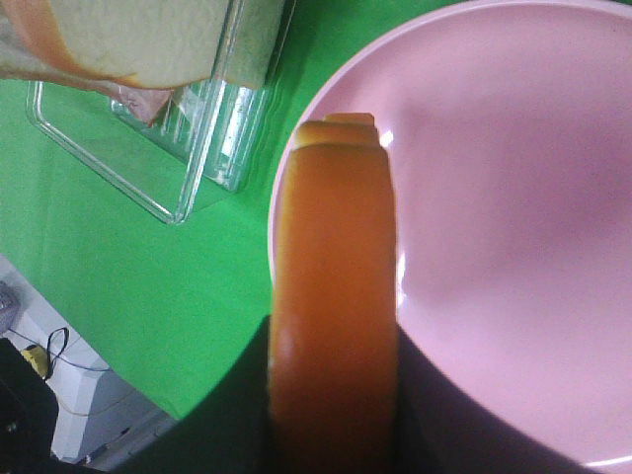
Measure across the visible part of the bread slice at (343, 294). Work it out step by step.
Real size ≈ 2.0 cm
Edge pixels: (274, 293), (394, 295)
Size in pixels = sqrt((394 - 274)^2 + (295 - 293)^2) = 120 px
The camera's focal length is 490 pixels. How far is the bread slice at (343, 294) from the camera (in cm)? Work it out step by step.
Depth = focal length * real size / size in pixels = 490 * 2.0 / 120 = 8.2 cm
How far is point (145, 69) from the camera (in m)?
0.179
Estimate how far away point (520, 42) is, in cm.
18.2
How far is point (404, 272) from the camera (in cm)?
23.7
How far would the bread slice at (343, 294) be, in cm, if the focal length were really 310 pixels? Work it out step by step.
Depth = focal length * real size / size in pixels = 310 * 2.0 / 120 = 5.2 cm
